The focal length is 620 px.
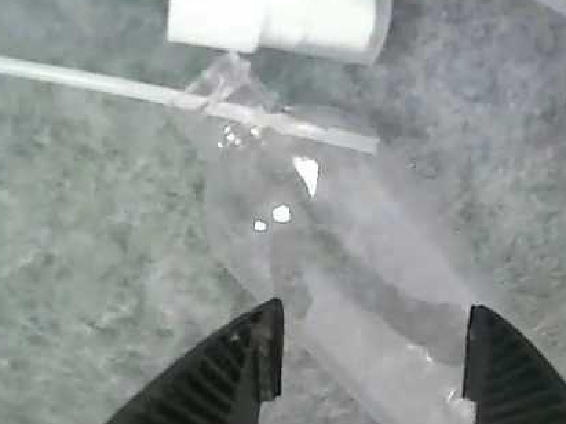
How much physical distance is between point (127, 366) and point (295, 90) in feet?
0.273

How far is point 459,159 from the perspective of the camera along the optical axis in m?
0.148

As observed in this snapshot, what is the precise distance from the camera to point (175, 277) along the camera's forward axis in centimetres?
15.7

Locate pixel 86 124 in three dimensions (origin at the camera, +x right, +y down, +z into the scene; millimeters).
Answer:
(-43, -19, 143)

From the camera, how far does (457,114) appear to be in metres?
0.144

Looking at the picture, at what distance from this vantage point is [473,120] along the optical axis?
0.474ft

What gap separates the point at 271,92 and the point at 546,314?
9.6 centimetres

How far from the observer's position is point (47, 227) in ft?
0.499

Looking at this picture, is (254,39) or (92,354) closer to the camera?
(254,39)

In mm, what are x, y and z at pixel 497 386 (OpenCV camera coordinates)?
(37, 30, 103)

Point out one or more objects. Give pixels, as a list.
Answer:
- clear bottle (339, 240)

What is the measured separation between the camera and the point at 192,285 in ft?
0.518

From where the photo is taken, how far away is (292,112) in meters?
0.143

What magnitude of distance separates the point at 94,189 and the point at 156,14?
42 mm

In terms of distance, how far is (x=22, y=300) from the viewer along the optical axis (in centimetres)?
15.9

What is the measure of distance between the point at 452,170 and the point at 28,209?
100 mm
